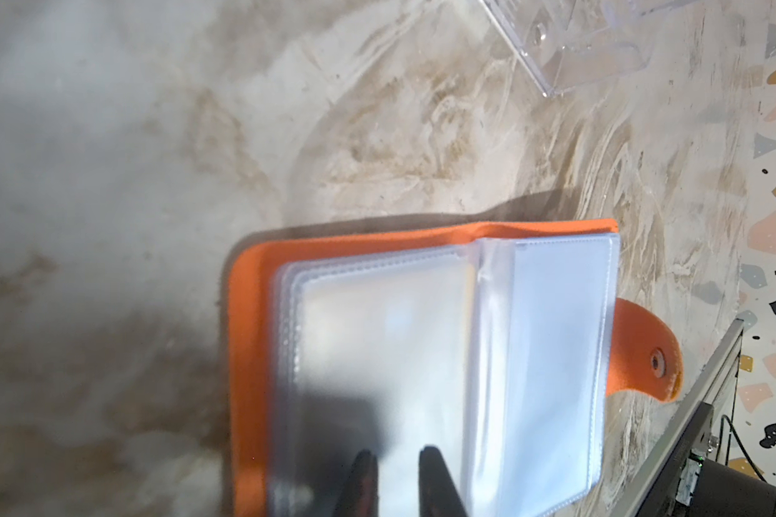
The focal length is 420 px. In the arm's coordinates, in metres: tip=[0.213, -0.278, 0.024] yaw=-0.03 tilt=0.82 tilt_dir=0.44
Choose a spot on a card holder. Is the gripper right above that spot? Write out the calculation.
Card holder: pixel (249, 337)
Where the gripper would land: (348, 449)
Gap right in the image ≈ -0.025 m
Gap up in the image ≈ 0.034 m
Image right, in the arm's axes = (cos(yaw), sin(yaw)) = (cos(-0.03), sin(-0.03)) = (1.000, -0.030)
Image up, in the arm's axes = (-sin(yaw), cos(yaw)) = (0.030, 1.000)
Move = gap right × image right + gap up × image up = -0.025 × (1.000, -0.030) + 0.034 × (0.030, 1.000) = (-0.024, 0.035) m
New position = tip + move = (0.213, -0.278) + (-0.024, 0.035) = (0.189, -0.243) m
Length of the move = √((-0.024)² + 0.035²) = 0.042 m
Lined up (within 0.02 m)? 0.042 ≥ 0.02, so no
